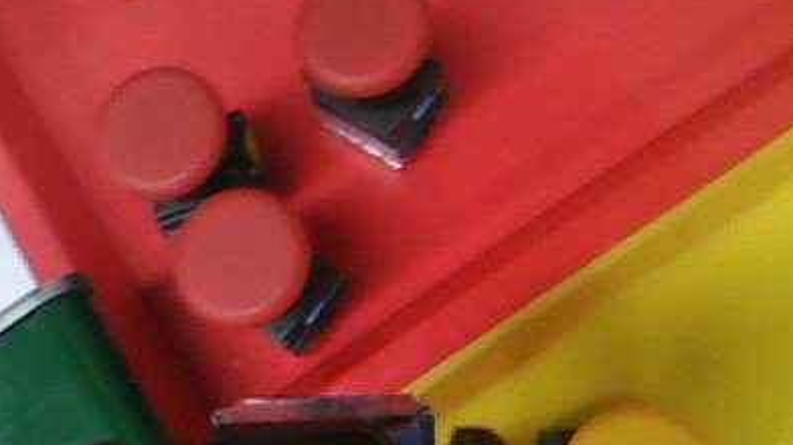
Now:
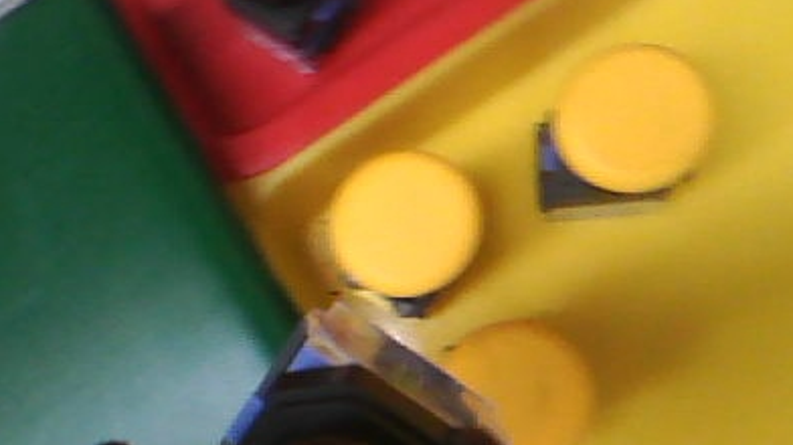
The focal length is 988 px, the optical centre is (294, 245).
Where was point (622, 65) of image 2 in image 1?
[622, 427]
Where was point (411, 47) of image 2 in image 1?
[401, 348]
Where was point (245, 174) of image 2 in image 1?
out of view
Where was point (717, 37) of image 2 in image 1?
[716, 326]
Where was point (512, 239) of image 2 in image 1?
out of view
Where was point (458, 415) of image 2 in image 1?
on the gripper
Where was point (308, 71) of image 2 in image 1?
[295, 360]
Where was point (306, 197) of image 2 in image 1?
out of view
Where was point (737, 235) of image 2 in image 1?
out of view
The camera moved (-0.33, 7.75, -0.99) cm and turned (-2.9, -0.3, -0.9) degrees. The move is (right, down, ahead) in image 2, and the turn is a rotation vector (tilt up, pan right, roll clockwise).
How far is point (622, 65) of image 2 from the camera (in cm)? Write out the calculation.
Same point in image 1: (622, 427)
Lens distortion: small
With the camera's turn undone = (622, 427) rotated by (2.9, 0.3, 0.9) degrees = (623, 381)
Shift in y = 381 - 65 = 316 px
Pixels from centre = 381 - 245 = 136 px
Depth = (focal length * move down - pixels from centre * move ahead) / shift = (988 * 7.75 - 136 * (-0.99)) / 316 = (7657 - (-134.64)) / 316 = 7791.64 / 316 = 24.7 cm
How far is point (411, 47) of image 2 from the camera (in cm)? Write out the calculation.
Same point in image 1: (401, 348)
Lens distortion: small
With the camera's turn undone = (401, 348) rotated by (2.9, 0.3, 0.9) degrees = (405, 299)
Shift in y = 299 - 47 = 252 px
Pixels from centre = 299 - 245 = 54 px
Depth = (focal length * move down - pixels from centre * move ahead) / shift = (988 * 7.75 - 54 * (-0.99)) / 252 = (7657 - (-53.46)) / 252 = 7710.46 / 252 = 30.6 cm
